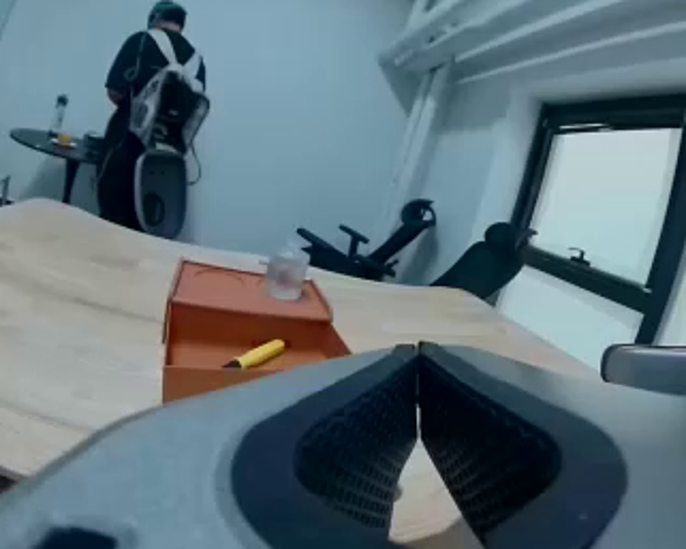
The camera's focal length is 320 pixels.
Along the viewing direction, how far away is the box @ [216, 317] in mm? Roughly is fine. Just the number.
=> 463
Which lies at the greater depth: the spot at [291, 154] or the spot at [616, 154]?
=> spot at [291, 154]
how far away is the spot at [392, 20] from the camera in this shot
(in mm) Roughly is fine. Just the number.
=> 2019
Distance from camera to the spot at [210, 167]: does it exceed 1400 mm? (Y/N)
=> Y
Kindly provide the distance between the spot at [616, 154] and the box @ [216, 317]. (in mm) Roughly is fine. Just the number.
=> 1691
At what distance from the camera does the spot at [139, 398] appear in mm? Roughly is fine. Just the number.
=> 347
Judge whether the spot at [590, 276] lies more than 1900 mm away from the camera. (Y/N)
=> N
